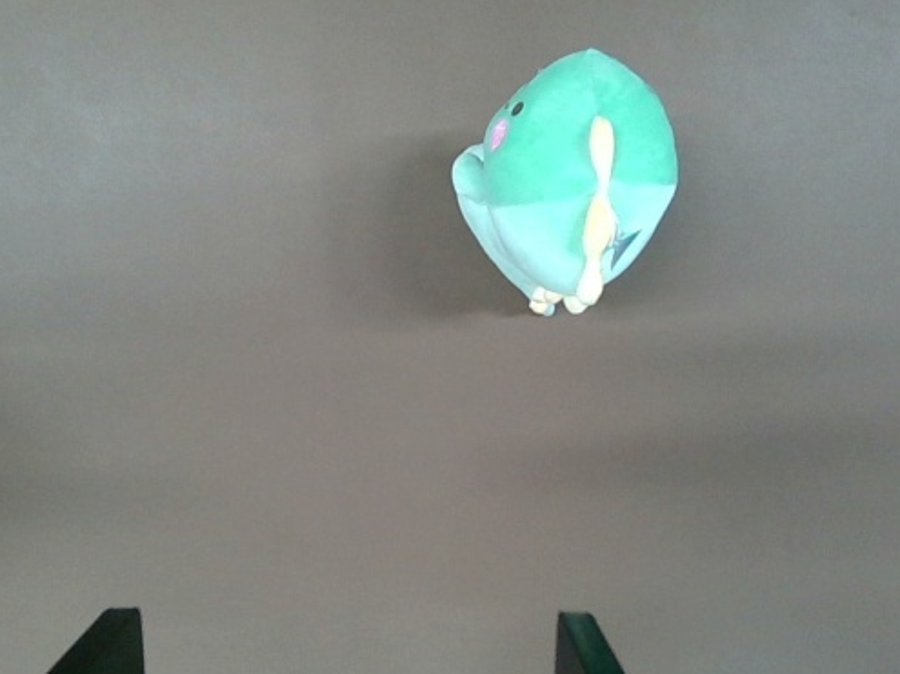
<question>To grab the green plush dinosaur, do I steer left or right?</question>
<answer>right</answer>
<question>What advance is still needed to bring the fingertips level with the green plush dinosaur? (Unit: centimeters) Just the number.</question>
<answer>21</answer>
